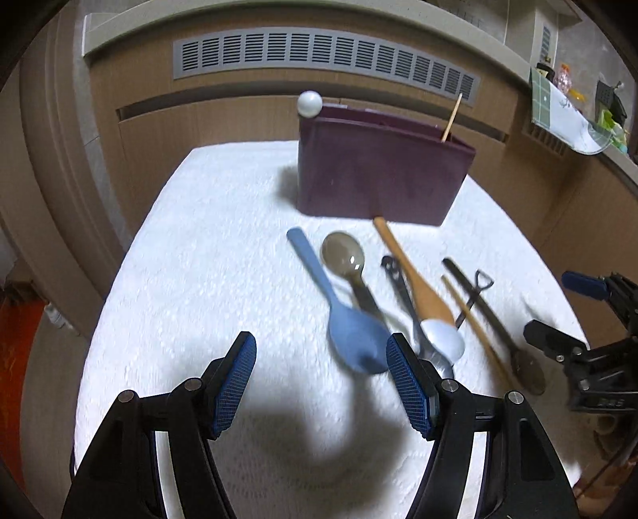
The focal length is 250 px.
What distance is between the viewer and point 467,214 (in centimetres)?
30.8

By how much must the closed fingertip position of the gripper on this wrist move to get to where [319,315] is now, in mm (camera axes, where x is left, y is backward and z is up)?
(0, -45, 2)

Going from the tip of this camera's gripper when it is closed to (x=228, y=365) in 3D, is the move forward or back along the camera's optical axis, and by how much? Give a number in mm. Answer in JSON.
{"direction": "back", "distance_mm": 45}

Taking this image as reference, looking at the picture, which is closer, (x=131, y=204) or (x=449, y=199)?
(x=449, y=199)

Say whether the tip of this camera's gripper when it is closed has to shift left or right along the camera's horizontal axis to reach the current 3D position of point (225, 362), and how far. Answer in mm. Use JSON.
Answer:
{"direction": "left", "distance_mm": 37}

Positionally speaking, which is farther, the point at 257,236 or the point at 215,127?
the point at 215,127

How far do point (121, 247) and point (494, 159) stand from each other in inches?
37.37

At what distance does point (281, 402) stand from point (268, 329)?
0.052m

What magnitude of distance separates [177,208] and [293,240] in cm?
15.1

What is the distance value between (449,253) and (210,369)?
0.816 ft

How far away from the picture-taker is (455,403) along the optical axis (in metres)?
0.062

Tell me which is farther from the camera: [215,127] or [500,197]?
[500,197]

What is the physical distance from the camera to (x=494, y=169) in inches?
18.93

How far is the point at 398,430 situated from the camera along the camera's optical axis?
12.2 centimetres

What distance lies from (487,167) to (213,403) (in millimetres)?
690

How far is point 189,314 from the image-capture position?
0.529ft

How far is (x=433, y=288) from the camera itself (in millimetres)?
204

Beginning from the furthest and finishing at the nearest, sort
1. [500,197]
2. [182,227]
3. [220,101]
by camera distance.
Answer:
[500,197]
[220,101]
[182,227]

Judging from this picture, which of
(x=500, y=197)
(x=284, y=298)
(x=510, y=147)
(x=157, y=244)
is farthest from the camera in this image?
(x=500, y=197)

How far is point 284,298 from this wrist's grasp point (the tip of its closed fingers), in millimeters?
59

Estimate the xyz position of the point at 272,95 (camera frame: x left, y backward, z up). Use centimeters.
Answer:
(8.3, -34.7, 30.7)

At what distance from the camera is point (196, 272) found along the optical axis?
0.188 metres

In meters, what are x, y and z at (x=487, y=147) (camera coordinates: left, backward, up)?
(-0.403, -0.434, 0.296)

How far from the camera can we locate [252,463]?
102mm

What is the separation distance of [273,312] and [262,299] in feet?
0.048

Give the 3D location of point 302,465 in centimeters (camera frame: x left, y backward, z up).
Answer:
(1.0, -10.5, -10.9)

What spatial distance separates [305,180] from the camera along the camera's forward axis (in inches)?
8.83
